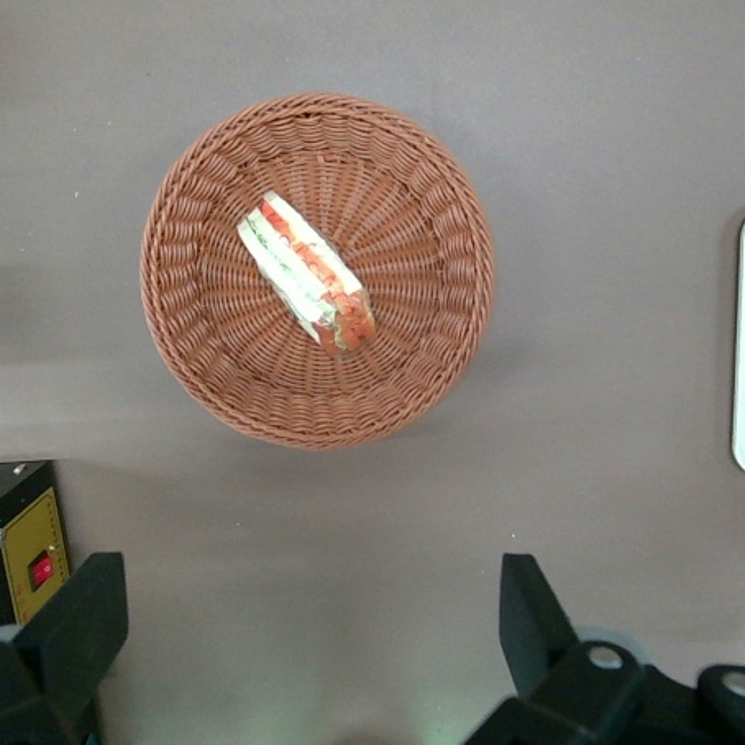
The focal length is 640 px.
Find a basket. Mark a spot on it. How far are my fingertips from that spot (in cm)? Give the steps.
Where the fingertips would meet: at (318, 563), depth ≈ 16.3 cm
Basket: at (373, 182), depth ≈ 55.4 cm
Ahead = object depth − fingertip depth = 55.4 − 16.3 = 39.1 cm
Right of the fingertips ≈ 1.9 cm
Down from the fingertips ≈ -20.6 cm
Total distance = √(ahead² + right² + down²) = √(39.1² + 1.9² + (-20.6)²) = 44.2 cm
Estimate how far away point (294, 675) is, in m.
0.671
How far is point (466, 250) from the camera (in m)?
0.535
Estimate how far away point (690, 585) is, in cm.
65.2
